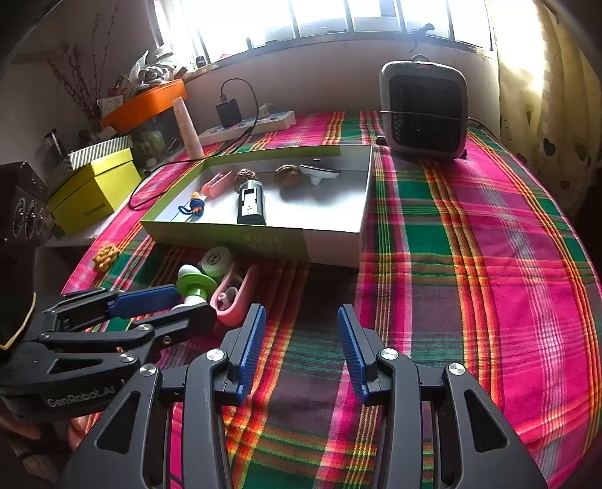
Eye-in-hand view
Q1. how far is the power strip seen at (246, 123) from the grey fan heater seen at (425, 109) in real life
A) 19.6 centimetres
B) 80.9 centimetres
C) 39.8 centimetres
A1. C

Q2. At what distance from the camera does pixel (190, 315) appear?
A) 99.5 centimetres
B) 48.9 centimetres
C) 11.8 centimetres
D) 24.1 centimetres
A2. C

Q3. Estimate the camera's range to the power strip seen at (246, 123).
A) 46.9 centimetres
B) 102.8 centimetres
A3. A

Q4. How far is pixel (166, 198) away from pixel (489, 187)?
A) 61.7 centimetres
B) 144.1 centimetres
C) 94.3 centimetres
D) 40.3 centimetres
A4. D

